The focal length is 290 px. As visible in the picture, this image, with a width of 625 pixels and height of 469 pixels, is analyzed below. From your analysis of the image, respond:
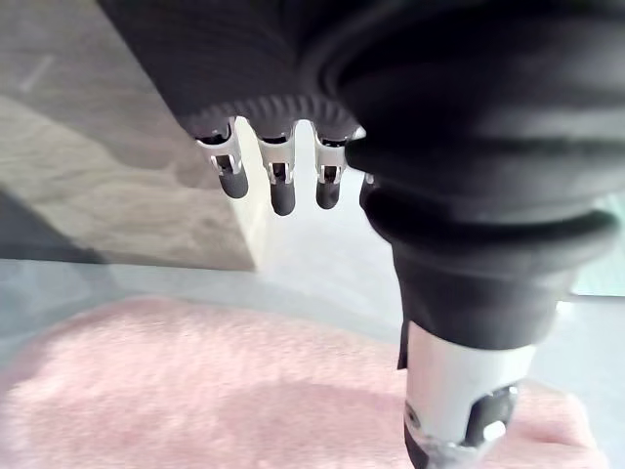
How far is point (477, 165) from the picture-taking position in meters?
0.046

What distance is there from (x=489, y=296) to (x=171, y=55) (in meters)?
0.086

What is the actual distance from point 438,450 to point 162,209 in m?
0.204

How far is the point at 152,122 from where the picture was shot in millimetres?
134

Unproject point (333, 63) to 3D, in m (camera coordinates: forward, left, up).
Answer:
(0.055, -0.002, 0.035)

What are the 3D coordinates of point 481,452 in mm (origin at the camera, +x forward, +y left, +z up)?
(72, -40, -51)

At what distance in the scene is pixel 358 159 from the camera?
64 millimetres

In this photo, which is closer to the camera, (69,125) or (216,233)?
(69,125)

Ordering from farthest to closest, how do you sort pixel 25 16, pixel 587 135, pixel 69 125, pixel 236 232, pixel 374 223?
pixel 236 232
pixel 69 125
pixel 25 16
pixel 374 223
pixel 587 135

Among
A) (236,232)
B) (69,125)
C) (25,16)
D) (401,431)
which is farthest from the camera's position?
(236,232)

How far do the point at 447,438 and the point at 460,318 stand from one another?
0.123 ft

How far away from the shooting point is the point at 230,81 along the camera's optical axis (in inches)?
2.84

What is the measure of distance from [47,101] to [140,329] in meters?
0.133

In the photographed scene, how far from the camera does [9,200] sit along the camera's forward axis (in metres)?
0.202

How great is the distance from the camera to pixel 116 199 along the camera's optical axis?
196 millimetres

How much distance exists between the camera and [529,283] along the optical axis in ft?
0.174

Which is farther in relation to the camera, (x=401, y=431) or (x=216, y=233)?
(x=216, y=233)

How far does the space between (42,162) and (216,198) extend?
0.325 ft

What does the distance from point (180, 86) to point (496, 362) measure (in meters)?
0.101

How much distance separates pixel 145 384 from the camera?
0.173 m

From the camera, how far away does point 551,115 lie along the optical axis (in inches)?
1.63

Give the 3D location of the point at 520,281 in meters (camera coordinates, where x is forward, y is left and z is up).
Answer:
(0.053, -0.036, -0.006)
